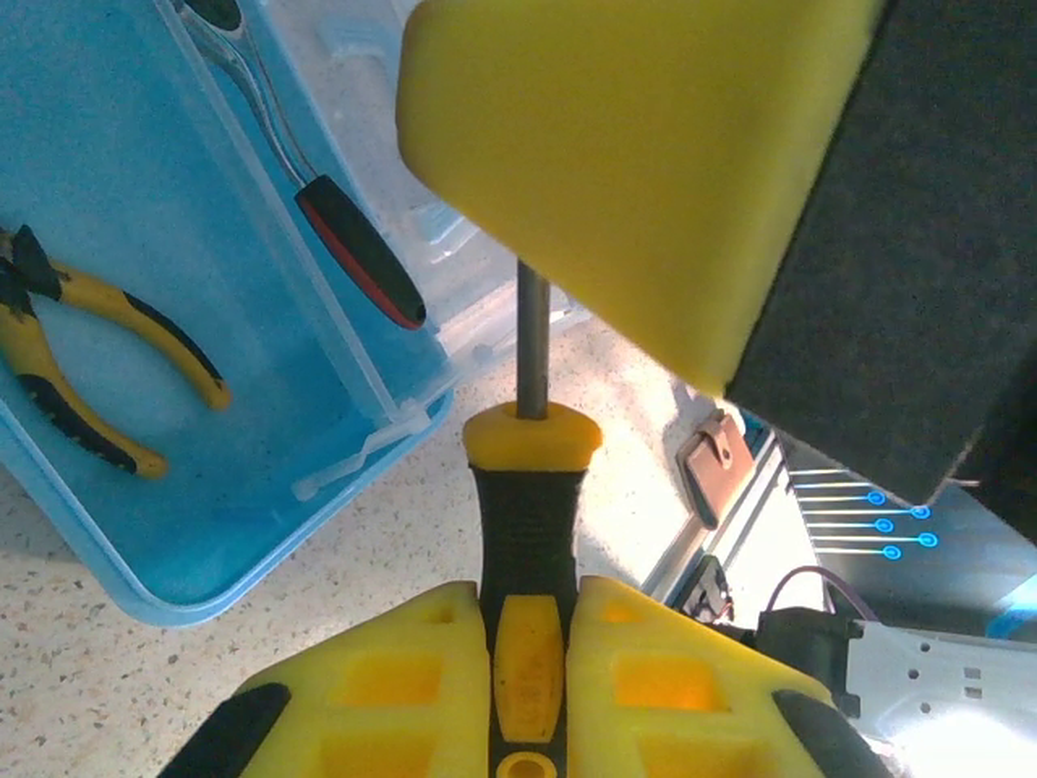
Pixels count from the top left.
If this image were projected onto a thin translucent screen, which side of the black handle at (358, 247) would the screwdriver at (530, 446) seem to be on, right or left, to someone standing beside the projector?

right

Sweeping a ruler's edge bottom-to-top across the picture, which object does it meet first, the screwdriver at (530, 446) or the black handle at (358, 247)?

the screwdriver

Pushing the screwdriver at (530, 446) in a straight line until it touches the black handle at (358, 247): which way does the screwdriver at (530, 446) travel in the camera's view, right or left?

left

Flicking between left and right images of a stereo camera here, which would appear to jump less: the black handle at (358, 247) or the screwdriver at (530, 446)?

the black handle

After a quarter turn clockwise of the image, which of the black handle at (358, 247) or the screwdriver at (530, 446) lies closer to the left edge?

the screwdriver

